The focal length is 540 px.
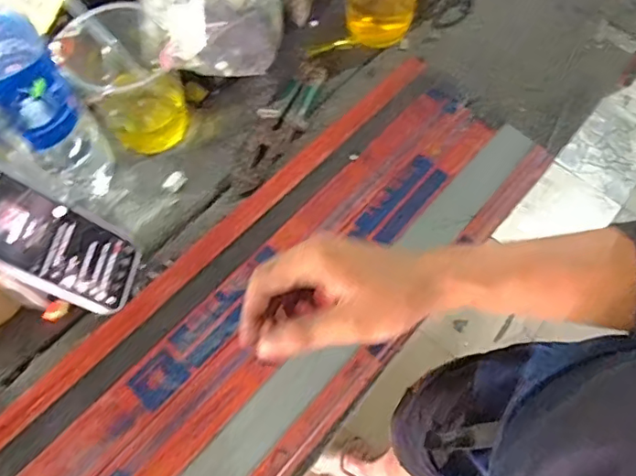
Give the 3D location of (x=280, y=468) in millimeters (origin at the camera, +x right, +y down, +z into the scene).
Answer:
(-32, 200, 487)

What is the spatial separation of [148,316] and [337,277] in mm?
247

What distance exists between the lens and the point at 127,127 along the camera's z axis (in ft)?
2.004

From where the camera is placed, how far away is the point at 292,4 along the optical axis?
2.149ft

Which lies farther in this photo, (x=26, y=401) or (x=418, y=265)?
(x=26, y=401)

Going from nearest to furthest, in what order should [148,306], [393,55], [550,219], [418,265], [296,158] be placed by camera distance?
[418,265] → [148,306] → [296,158] → [393,55] → [550,219]

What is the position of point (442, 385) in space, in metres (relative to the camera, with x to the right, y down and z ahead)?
(0.165, 0.194, 0.726)

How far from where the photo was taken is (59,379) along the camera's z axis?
0.519m

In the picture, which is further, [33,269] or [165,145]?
[165,145]

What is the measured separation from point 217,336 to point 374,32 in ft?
1.457

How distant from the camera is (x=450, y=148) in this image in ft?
2.049

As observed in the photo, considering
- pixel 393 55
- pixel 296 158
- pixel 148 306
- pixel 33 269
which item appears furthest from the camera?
pixel 393 55

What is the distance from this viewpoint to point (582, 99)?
70.7cm

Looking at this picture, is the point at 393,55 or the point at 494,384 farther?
the point at 393,55

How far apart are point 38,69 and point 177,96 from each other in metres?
0.201

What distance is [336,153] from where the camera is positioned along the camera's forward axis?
0.609m

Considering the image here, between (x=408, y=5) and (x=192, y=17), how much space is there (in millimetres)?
314

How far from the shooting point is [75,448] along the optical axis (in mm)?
484

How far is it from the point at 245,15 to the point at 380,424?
1066mm

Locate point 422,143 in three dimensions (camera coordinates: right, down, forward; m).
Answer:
(0.121, -0.110, 0.623)

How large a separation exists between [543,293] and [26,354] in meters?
0.477

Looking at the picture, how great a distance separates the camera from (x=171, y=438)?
1.619 ft

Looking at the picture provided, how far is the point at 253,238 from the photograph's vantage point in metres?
0.580
